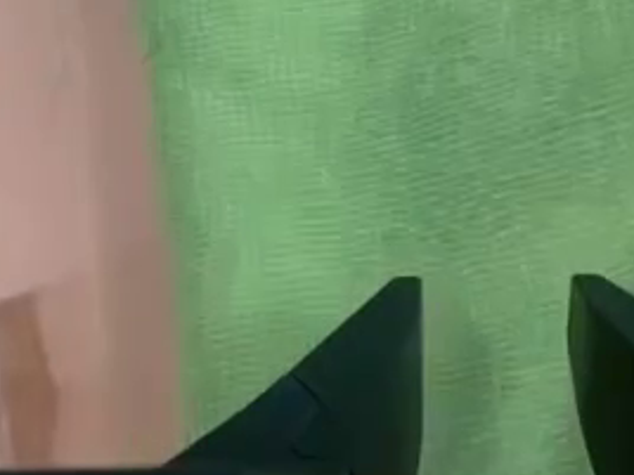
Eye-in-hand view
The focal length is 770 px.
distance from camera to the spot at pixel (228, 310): 150 millimetres.
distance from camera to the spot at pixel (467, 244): 133 millimetres.
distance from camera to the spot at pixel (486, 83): 134 millimetres.
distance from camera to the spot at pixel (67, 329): 164 millimetres.
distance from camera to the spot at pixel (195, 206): 155 millimetres.
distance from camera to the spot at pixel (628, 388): 78 millimetres.
